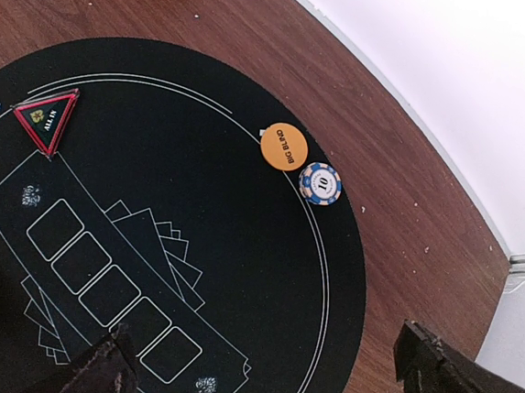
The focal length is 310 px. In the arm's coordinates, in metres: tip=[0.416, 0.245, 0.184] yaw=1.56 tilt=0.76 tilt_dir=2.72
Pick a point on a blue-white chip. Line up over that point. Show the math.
Blue-white chip: at (321, 186)
Going straight down, the gripper lands at: (197, 299)
Error right in the image ~ 0.110 m
Error up in the image ~ 0.100 m
Image right, in the arm's axes = (cos(yaw), sin(yaw)) = (cos(1.56), sin(1.56)) = (0.011, 1.000)
Image up, in the arm's axes = (-sin(yaw), cos(yaw)) = (-1.000, 0.011)
Move = error right * image right + error up * image up = 0.110 * (0.011, 1.000) + 0.100 * (-1.000, 0.011) = (-0.099, 0.111) m
Target = tip + move = (0.416, 0.245) + (-0.099, 0.111) = (0.317, 0.356) m
Length of the move = sqrt((-0.099)**2 + 0.111**2) = 0.149 m
Lined up before moving (within 0.02 m)? 0.149 >= 0.02, so no
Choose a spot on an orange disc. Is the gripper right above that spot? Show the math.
Orange disc: at (284, 147)
Going straight down, the gripper lands at: (197, 299)
Error right in the image ~ 0.079 m
Error up in the image ~ 0.141 m
Image right, in the arm's axes = (cos(yaw), sin(yaw)) = (cos(1.56), sin(1.56)) = (0.011, 1.000)
Image up, in the arm's axes = (-sin(yaw), cos(yaw)) = (-1.000, 0.011)
Move = error right * image right + error up * image up = 0.079 * (0.011, 1.000) + 0.141 * (-1.000, 0.011) = (-0.140, 0.081) m
Target = tip + move = (0.416, 0.245) + (-0.140, 0.081) = (0.276, 0.326) m
Length of the move = sqrt((-0.140)**2 + 0.081**2) = 0.162 m
Lined up (within 0.02 m)? 0.162 >= 0.02, so no
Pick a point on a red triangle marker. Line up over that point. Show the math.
Red triangle marker: at (44, 117)
Going straight down, the gripper lands at: (197, 299)
Error right in the image ~ -0.150 m
Error up in the image ~ 0.145 m
Image right, in the arm's axes = (cos(yaw), sin(yaw)) = (cos(1.56), sin(1.56)) = (0.011, 1.000)
Image up, in the arm's axes = (-sin(yaw), cos(yaw)) = (-1.000, 0.011)
Move = error right * image right + error up * image up = -0.150 * (0.011, 1.000) + 0.145 * (-1.000, 0.011) = (-0.147, -0.148) m
Target = tip + move = (0.416, 0.245) + (-0.147, -0.148) = (0.269, 0.097) m
Length of the move = sqrt((-0.147)**2 + (-0.148)**2) = 0.209 m
Lined up before moving (within 0.02 m)? 0.209 >= 0.02, so no
